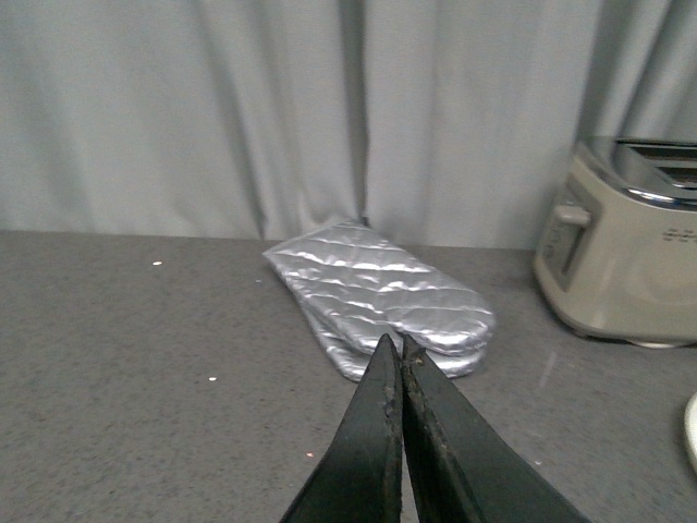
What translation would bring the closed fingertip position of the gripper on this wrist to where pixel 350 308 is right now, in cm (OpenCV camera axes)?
(-0.8, 2.5, 36.1)

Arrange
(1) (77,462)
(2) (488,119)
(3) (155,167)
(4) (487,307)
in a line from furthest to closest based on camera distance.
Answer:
1. (3) (155,167)
2. (2) (488,119)
3. (4) (487,307)
4. (1) (77,462)

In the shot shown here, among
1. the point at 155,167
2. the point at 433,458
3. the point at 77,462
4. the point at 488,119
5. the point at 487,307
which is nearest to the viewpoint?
the point at 433,458

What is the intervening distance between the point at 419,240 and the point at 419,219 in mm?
37

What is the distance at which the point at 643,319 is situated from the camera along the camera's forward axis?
45.5 cm

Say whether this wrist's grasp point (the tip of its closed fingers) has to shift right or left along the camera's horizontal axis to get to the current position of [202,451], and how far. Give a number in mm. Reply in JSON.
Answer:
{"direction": "left", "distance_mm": 133}

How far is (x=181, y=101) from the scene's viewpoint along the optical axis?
1.734 feet

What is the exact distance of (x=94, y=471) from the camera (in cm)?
34.6

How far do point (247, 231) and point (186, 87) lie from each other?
0.208 meters

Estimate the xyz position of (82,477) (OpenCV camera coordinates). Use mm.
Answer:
(-211, 167, 342)

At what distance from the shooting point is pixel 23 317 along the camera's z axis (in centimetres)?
49.0

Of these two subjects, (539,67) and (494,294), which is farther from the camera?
(494,294)

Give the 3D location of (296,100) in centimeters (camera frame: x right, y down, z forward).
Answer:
(-6.1, -19.9, 51.7)

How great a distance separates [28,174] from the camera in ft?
1.936

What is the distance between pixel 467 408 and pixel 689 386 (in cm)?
50.6

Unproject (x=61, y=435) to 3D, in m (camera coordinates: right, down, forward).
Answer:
(-0.247, 0.144, 0.371)

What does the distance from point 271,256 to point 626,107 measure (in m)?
0.465

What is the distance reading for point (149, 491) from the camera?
33.5cm

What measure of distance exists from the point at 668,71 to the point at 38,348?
0.757 m

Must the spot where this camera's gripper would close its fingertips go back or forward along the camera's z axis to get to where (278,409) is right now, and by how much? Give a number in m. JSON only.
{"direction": "forward", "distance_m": 0.300}

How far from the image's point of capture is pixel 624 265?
42.2cm

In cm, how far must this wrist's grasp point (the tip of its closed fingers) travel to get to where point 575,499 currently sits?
33.7

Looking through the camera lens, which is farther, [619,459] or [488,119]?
[488,119]

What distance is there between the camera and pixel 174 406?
39.9cm

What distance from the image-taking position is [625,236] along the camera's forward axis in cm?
40.8

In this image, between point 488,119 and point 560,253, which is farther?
point 488,119

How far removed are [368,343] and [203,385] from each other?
0.166m
